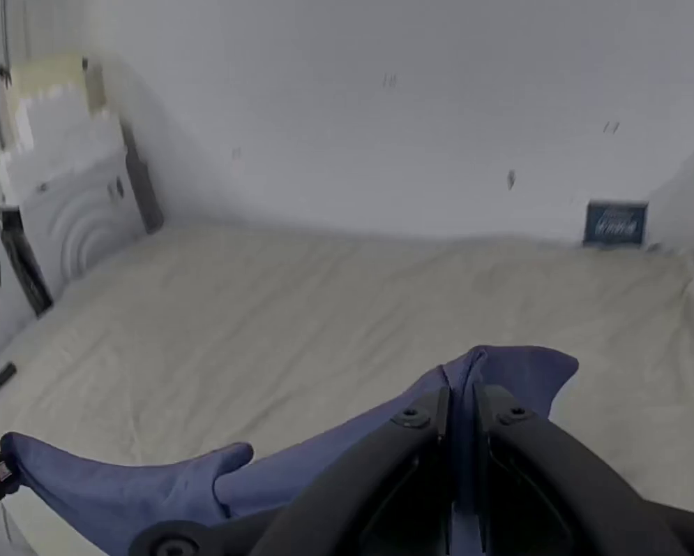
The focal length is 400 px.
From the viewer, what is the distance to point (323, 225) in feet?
4.564

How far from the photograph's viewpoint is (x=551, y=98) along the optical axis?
2.727ft

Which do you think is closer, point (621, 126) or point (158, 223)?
point (621, 126)

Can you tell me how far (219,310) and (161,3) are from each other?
1.192 meters

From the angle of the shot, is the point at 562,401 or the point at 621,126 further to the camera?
the point at 621,126

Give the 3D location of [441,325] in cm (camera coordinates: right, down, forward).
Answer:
(19.6, 10.3, 82.2)

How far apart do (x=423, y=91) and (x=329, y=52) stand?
12.40 inches

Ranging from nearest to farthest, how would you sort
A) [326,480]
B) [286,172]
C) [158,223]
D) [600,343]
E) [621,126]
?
[326,480] < [600,343] < [621,126] < [286,172] < [158,223]

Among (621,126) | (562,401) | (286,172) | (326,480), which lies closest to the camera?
(326,480)

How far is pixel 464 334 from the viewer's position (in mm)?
785

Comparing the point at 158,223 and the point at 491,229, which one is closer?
the point at 491,229

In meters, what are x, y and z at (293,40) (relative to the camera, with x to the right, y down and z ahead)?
(-0.205, -0.702, 1.075)

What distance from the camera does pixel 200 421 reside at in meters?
0.731

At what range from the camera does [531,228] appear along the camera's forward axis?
1.049m

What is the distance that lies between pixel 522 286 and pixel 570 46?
0.613m

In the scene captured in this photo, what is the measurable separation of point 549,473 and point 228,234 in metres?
1.471

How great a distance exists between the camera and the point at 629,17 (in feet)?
2.039

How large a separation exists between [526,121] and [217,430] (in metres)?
1.006

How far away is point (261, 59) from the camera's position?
1.162 m

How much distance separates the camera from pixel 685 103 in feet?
2.149

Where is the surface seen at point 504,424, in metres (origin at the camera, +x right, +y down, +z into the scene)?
(0.033, 0.034, 0.081)

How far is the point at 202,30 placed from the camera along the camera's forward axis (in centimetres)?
120.7

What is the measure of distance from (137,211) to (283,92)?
3.101 feet
